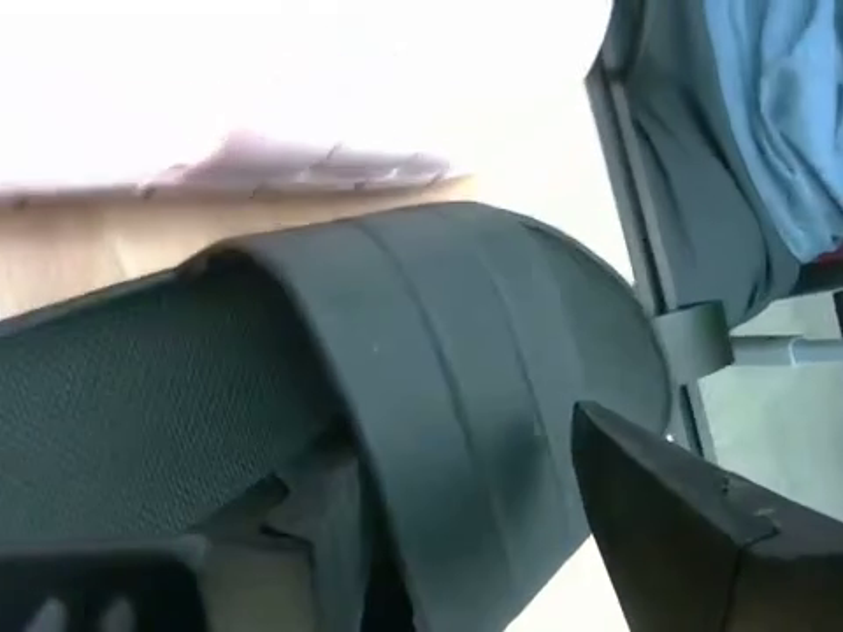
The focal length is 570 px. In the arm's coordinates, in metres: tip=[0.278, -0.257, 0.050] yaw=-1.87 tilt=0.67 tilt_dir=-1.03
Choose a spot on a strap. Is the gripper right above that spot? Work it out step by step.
Strap: pixel (385, 351)
Where the gripper would land: (478, 421)
Error right in the picture ≈ -0.025 m
Error up in the picture ≈ 0.012 m
Picture right, in the arm's axes = (cos(yaw), sin(yaw)) = (cos(-1.87), sin(-1.87)) = (-0.295, -0.956)
Picture up, in the arm's axes = (-sin(yaw), cos(yaw)) = (0.956, -0.295)
Move = error right × picture right + error up × picture up = -0.025 × (-0.295, -0.956) + 0.012 × (0.956, -0.295) = (0.019, 0.020) m
Target = tip + move = (0.278, -0.257) + (0.019, 0.020) = (0.297, -0.237) m
Distance to move = √(0.019² + 0.020²) = 0.028 m
Lined up (within 0.02 m)? 0.028 ≥ 0.02, so no
